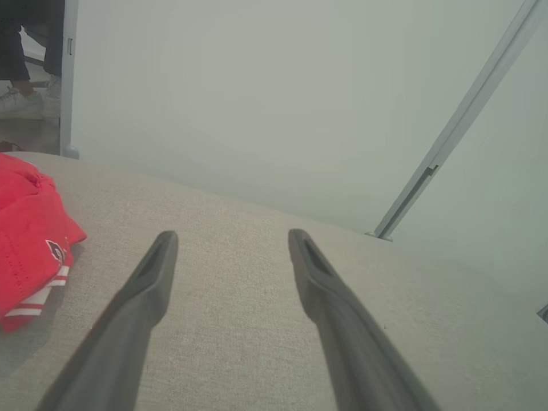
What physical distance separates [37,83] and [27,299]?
1616mm

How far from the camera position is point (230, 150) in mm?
783

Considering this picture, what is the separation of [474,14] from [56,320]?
0.99 metres

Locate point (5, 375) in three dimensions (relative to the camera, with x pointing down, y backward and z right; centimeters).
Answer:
(11.6, -15.9, -18.3)

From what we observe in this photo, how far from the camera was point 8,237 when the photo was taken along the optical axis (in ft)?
0.50

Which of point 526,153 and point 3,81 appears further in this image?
point 3,81

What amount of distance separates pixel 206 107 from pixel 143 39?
0.674 ft

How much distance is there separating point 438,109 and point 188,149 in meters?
0.69

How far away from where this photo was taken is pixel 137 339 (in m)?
0.07

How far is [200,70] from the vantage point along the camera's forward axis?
0.68 m

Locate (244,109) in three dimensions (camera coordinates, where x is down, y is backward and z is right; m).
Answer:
(-0.247, -0.735, -0.076)

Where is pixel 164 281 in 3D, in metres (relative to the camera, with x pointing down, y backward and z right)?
(0.024, -0.082, -0.034)

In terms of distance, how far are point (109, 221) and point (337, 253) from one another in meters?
0.34

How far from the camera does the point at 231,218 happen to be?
43.5 centimetres

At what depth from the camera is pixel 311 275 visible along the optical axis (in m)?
0.08

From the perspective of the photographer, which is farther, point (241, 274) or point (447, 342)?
point (447, 342)

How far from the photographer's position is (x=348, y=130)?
0.81m

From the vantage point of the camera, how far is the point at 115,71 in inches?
25.41

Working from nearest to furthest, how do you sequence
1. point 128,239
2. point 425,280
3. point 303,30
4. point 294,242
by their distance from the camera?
point 294,242 → point 128,239 → point 425,280 → point 303,30

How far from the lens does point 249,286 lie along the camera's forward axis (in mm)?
318

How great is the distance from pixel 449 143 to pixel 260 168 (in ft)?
1.80

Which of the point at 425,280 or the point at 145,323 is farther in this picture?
the point at 425,280

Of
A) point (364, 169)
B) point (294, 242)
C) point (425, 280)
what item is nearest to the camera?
point (294, 242)
